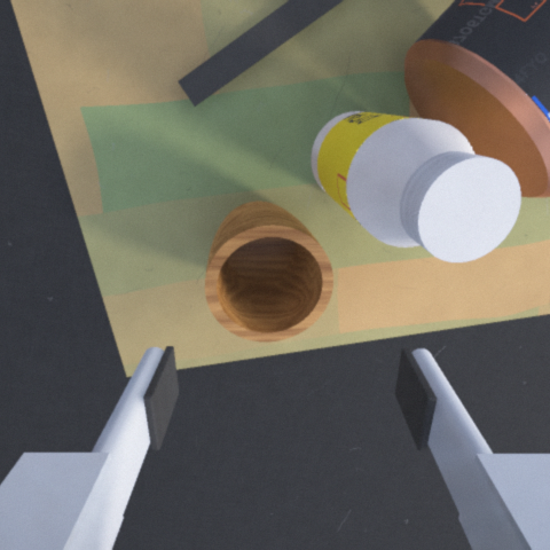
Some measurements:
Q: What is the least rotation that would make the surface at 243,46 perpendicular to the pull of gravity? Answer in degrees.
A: 0
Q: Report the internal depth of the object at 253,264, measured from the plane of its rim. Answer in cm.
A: 5.0
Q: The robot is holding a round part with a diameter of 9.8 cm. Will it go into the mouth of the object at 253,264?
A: No.
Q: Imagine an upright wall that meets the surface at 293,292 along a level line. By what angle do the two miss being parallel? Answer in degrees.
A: 4
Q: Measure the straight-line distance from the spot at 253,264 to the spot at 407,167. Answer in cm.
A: 11.2
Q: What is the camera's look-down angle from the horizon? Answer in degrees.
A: 65
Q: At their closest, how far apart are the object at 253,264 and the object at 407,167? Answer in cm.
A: 1.7
